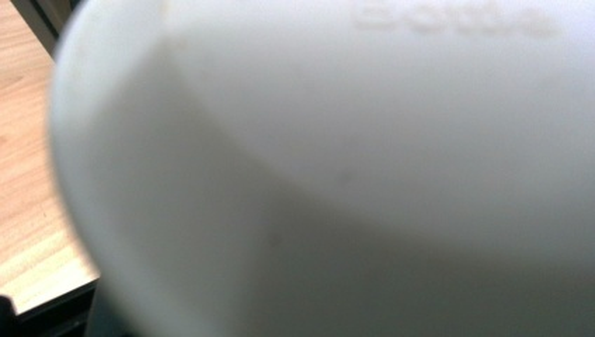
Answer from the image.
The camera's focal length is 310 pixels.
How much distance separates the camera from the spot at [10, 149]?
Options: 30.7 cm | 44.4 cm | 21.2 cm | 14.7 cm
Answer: 21.2 cm
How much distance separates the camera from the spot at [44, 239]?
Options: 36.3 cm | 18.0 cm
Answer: 18.0 cm
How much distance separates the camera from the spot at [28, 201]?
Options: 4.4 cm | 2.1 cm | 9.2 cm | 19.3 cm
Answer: 19.3 cm
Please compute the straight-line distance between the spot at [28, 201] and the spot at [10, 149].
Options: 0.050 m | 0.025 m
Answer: 0.050 m
